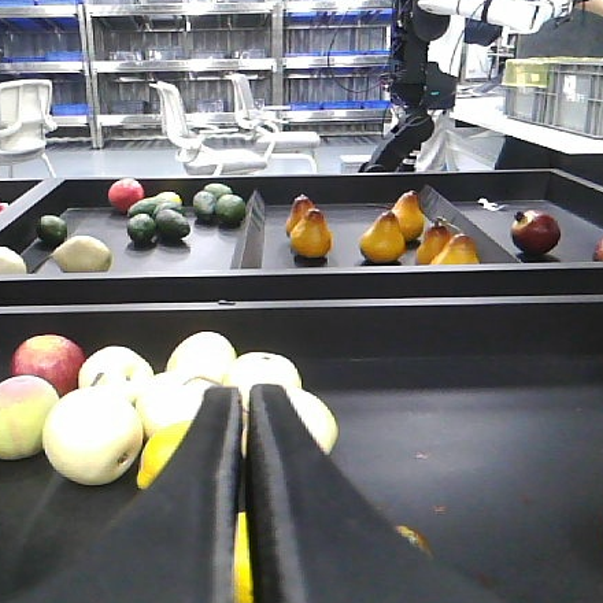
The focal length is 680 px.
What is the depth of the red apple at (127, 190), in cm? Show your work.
Actual size: about 7.7 cm
Opposite edges: (111, 204), (137, 182)
Apparent size = sqrt((137 - 111)^2 + (204 - 182)^2) = 34 px
Distance from the camera = focal length * actual size / apparent size = 680 * 7.7 / 34 = 154.0 cm
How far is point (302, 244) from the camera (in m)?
1.20
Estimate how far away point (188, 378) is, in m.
0.65
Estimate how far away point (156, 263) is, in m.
1.21
